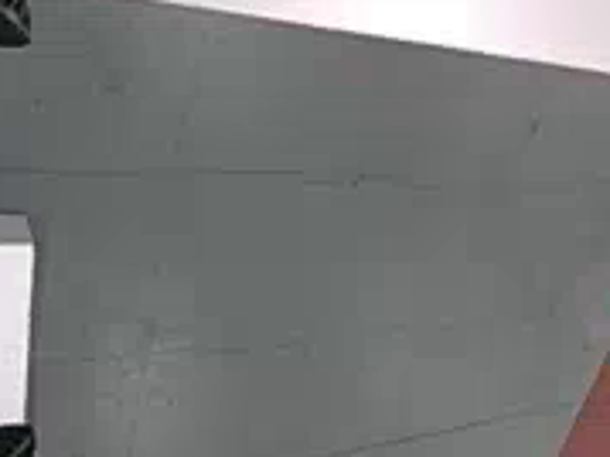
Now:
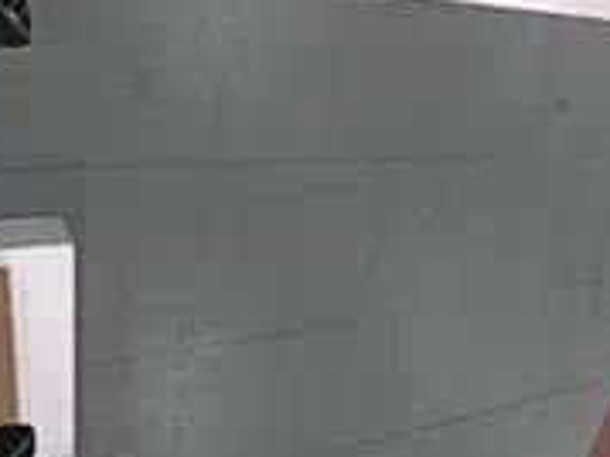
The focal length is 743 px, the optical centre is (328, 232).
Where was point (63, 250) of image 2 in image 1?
[24, 249]
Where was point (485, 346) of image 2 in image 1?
[447, 365]
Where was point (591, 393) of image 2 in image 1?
[550, 417]
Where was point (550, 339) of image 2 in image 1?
[512, 361]
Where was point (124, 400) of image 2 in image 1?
[79, 403]
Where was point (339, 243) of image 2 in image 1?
[305, 256]
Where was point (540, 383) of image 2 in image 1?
[500, 404]
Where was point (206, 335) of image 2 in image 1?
[166, 342]
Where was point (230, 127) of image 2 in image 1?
[200, 135]
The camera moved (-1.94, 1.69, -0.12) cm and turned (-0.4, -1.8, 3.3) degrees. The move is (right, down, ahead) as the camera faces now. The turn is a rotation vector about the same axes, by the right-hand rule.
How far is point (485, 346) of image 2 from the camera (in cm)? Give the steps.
In image 1: (447, 365)
Lens distortion: small
With the camera's turn undone = (447, 365) rotated by (0.4, 1.8, -3.3) degrees = (478, 353)
Parallax in x = 478 - 485 = -7 px, too small to triangulate
Depth by eye ≈ 200.7 cm
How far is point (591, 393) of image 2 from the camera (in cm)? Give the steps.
In image 1: (550, 417)
Lens distortion: small
With the camera's turn undone = (550, 417) rotated by (0.4, 1.8, -3.3) degrees = (586, 399)
Parallax in y = 399 - 393 = 6 px, too small to triangulate
Depth by eye ≈ 243.6 cm
